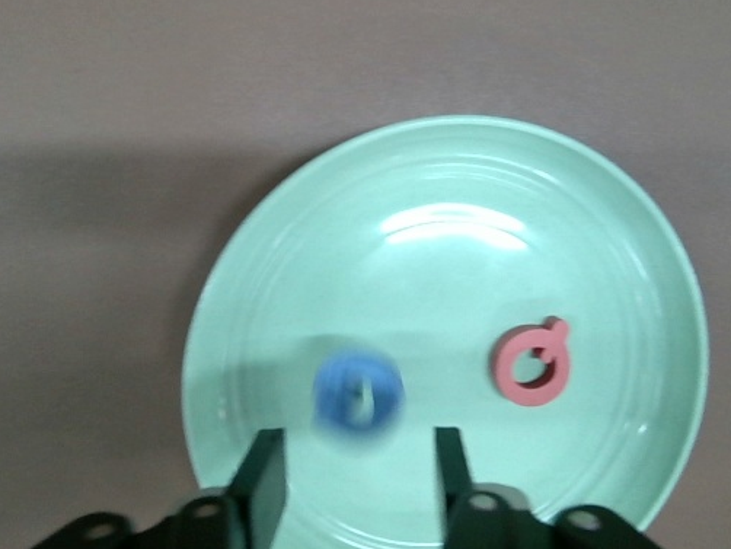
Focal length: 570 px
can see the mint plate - Yes
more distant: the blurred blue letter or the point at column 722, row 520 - The point at column 722, row 520
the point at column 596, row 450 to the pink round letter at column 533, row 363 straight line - 4.6 cm
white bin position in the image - No white bin in this image
